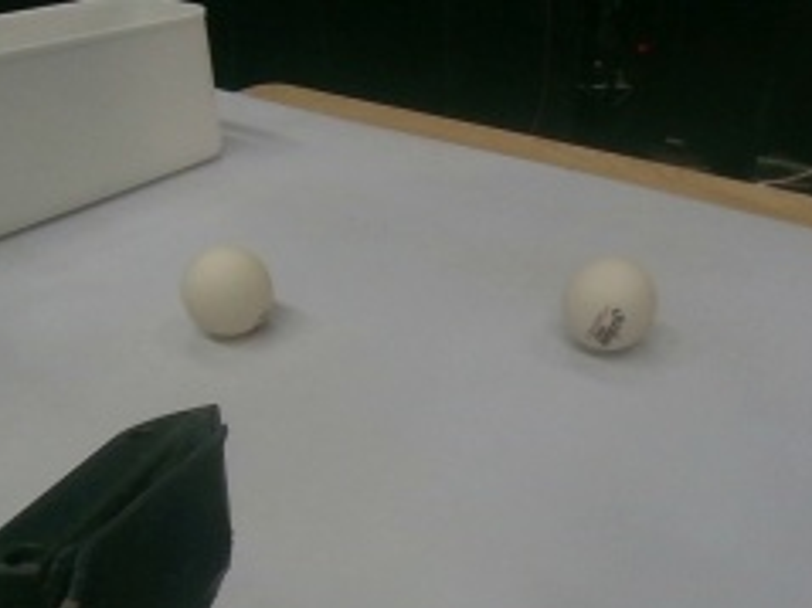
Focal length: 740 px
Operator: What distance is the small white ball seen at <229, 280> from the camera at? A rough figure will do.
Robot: 32 centimeters.
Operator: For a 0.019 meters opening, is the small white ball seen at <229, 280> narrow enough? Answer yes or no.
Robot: No.
